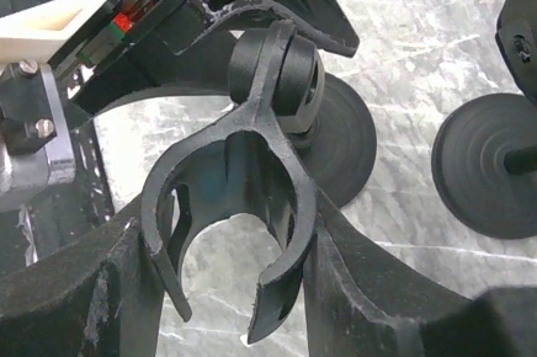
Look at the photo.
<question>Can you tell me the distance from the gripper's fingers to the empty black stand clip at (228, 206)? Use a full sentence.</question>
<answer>The Euclidean distance from the gripper fingertips to the empty black stand clip at (228, 206) is 1.3 cm.</answer>
